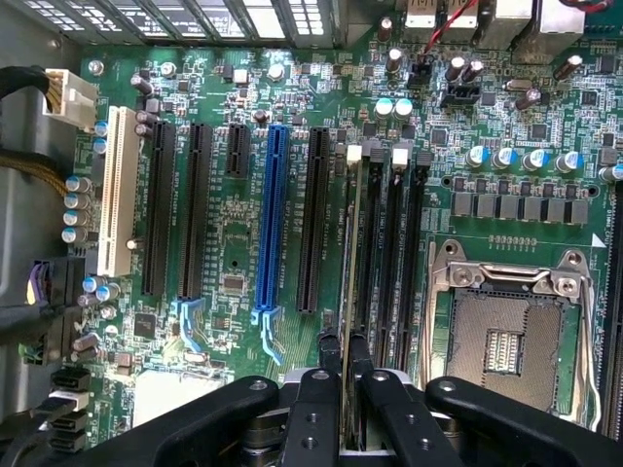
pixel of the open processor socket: (506, 336)
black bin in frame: N
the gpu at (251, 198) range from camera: Not in view
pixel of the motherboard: (234, 243)
